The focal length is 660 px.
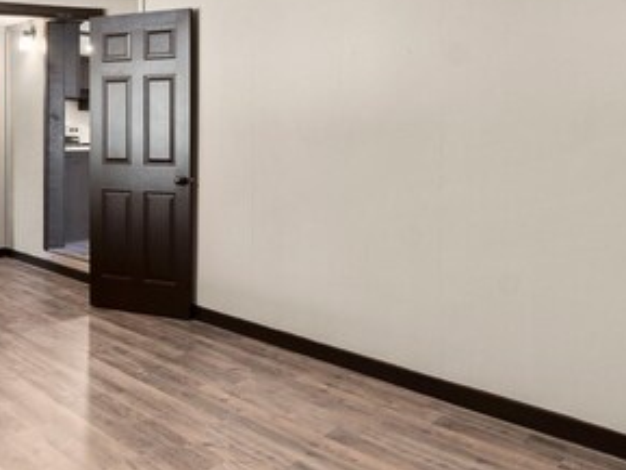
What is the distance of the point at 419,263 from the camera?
3488 millimetres

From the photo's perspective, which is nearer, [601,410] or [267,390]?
[601,410]

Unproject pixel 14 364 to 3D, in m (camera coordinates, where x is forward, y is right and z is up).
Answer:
(3.83, -1.75, -0.75)

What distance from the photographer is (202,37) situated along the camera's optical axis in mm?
4494

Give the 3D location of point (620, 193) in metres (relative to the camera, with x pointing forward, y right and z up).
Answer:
(2.80, 1.24, 0.18)

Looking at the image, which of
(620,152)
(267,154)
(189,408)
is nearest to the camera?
(620,152)

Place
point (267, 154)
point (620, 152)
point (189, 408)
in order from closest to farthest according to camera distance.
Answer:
point (620, 152) < point (189, 408) < point (267, 154)

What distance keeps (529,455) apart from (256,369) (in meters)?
1.53

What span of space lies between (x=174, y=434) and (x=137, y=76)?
2724 millimetres

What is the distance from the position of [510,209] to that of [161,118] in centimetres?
262

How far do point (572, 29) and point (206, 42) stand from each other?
8.28 feet

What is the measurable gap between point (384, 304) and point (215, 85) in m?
1.93

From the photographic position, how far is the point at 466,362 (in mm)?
3364

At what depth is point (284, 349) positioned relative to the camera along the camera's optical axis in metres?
4.20

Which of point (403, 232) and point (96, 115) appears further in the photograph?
point (96, 115)

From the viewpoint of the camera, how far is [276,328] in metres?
4.26

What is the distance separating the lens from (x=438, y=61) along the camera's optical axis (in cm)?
327

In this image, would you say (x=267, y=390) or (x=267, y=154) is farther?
(x=267, y=154)

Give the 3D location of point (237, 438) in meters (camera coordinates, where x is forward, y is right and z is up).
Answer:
(3.02, -0.35, -0.88)

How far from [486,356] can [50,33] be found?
4.98 m

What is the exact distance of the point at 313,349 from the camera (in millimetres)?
4051

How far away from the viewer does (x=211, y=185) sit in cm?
460

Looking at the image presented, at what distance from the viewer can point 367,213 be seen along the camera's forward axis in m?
3.69
